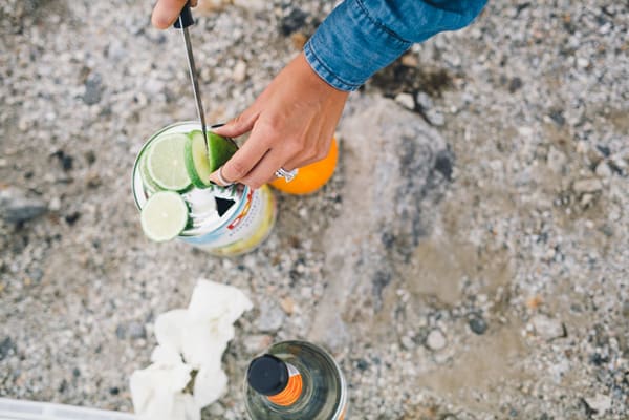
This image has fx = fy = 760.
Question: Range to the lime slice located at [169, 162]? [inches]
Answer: 28.8

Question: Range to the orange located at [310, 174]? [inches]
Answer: 34.5

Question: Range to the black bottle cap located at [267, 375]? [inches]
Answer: 26.0

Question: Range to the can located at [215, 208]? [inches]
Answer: 29.6

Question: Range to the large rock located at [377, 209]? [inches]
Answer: 36.9

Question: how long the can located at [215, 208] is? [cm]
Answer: 15.2

